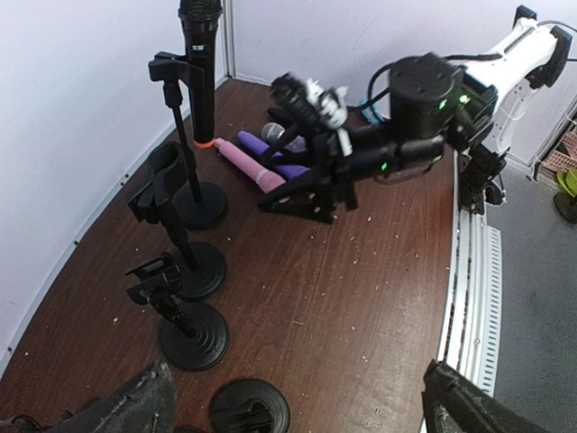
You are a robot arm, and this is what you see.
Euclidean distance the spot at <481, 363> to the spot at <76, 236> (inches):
32.6
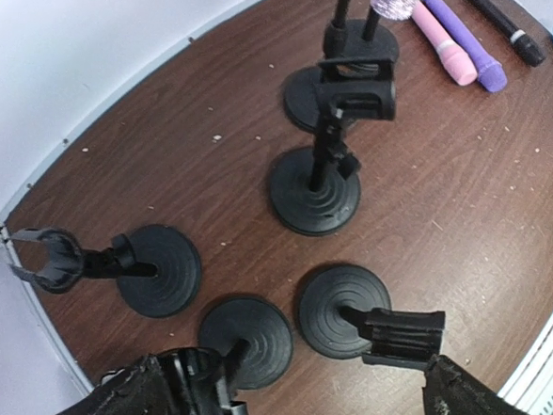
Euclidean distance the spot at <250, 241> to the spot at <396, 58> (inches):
13.6
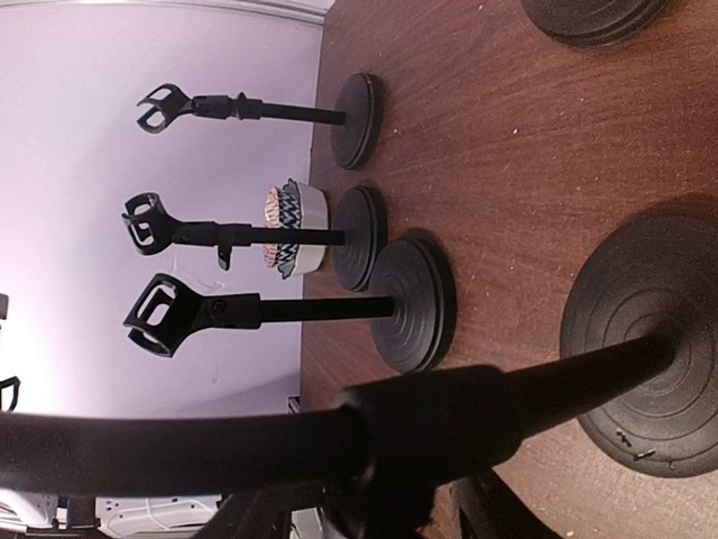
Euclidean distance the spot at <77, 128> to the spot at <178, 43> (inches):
8.9
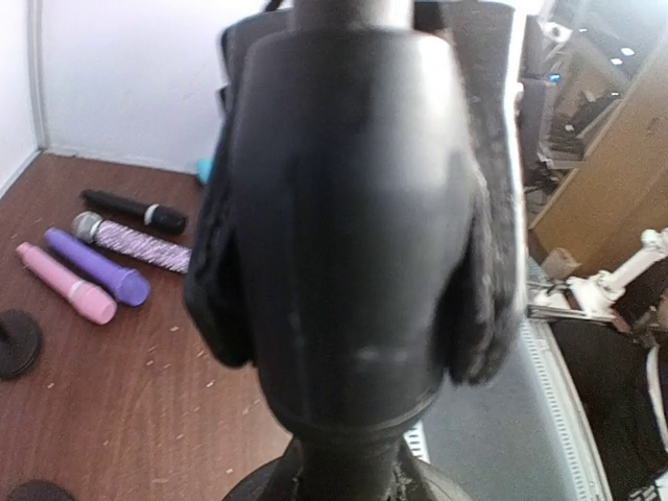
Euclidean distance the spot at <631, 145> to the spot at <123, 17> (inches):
118.0
